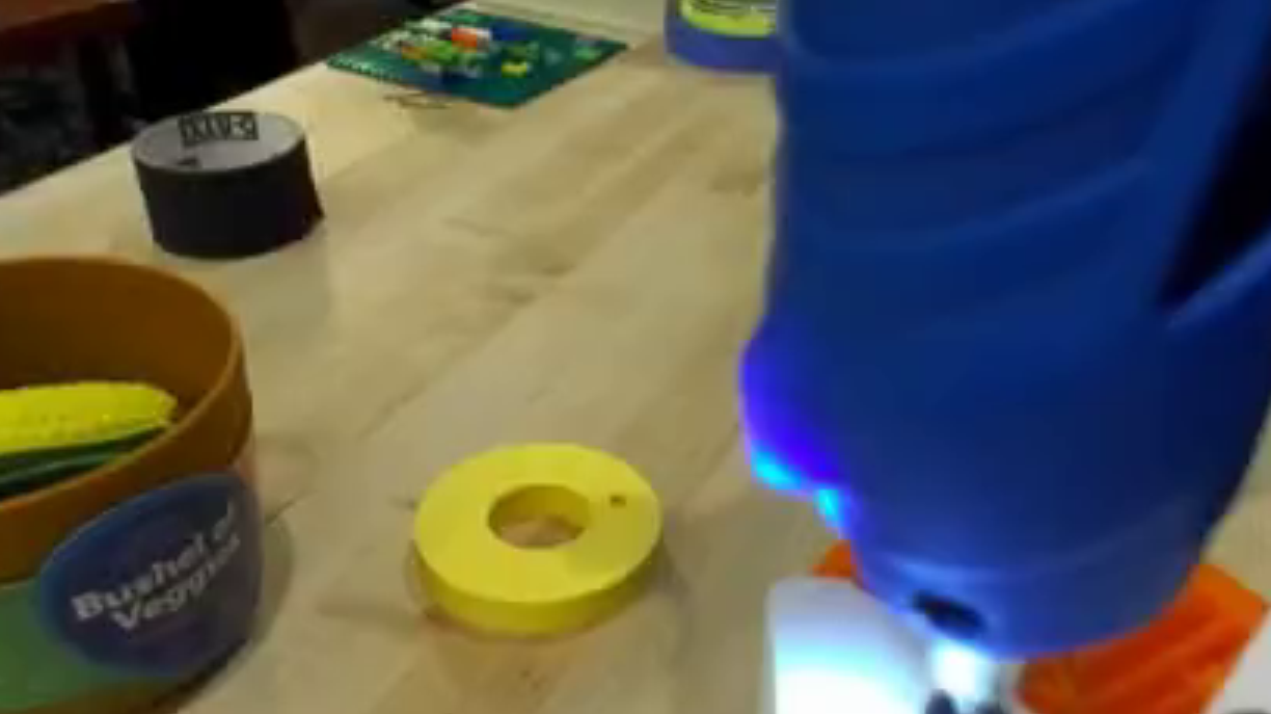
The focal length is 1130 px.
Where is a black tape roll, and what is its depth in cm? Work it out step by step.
Location: (222, 160)
Edge pixels: (148, 200), (310, 165)
Span in the image = √((310 - 148)² + (200 - 165)²) = 166 px
Physical span ≈ 8.0 cm
Depth = focal length × physical span / span in the image = 1130 × 8.0 / 166 = 54.5 cm
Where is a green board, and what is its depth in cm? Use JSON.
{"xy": [556, 54], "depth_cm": 85.0}
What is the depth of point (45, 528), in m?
0.286
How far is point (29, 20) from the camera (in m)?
1.223
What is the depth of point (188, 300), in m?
0.374
